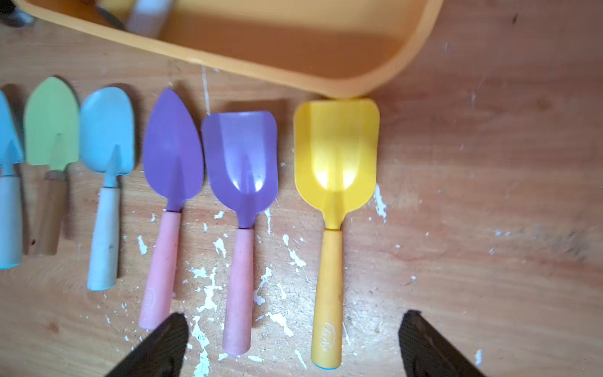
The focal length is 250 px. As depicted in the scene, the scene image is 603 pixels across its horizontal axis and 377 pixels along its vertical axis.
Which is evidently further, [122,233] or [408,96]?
[122,233]

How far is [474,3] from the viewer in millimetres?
195

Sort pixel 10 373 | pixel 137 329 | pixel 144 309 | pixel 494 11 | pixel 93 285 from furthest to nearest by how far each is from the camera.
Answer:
pixel 10 373 → pixel 137 329 → pixel 93 285 → pixel 144 309 → pixel 494 11

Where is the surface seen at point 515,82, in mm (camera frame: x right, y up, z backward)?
(164, 75, -192)

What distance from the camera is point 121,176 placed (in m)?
0.27

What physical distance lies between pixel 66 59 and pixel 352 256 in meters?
0.39

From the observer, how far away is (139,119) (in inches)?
10.40

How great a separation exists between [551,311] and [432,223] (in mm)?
103

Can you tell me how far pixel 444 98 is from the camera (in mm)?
202

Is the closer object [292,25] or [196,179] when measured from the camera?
[292,25]

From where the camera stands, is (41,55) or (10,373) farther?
(10,373)

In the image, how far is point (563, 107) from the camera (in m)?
0.19

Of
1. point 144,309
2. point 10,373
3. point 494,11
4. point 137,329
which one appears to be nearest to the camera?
point 494,11

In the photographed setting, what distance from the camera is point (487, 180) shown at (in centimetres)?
19.8

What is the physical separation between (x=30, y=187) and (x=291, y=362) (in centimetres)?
37.7

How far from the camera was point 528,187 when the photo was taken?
19.3 centimetres

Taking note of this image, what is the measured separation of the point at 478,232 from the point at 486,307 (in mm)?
57

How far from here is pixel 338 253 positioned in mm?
210

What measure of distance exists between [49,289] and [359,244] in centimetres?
38.9

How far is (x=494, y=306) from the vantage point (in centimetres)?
20.1

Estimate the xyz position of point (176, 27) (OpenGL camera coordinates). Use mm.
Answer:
(-128, 154, -246)

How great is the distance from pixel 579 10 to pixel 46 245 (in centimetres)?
51.9

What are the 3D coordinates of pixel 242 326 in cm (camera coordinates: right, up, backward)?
(-5.4, -11.4, -21.9)
